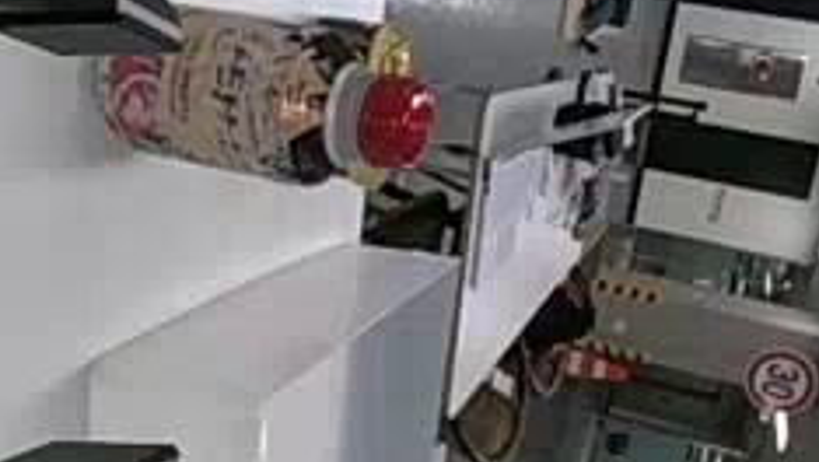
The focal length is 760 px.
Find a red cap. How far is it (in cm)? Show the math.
Location: (400, 117)
Edge pixels: (386, 165), (407, 83)
Size in the image = √((407 − 386)² + (165 − 83)²) = 85 px
Real size ≈ 3.2 cm
Depth = focal length × real size / size in the image = 760 × 3.2 / 85 = 28.6 cm
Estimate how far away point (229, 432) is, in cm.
32.2
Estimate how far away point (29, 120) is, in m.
0.283
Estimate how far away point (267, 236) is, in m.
0.461
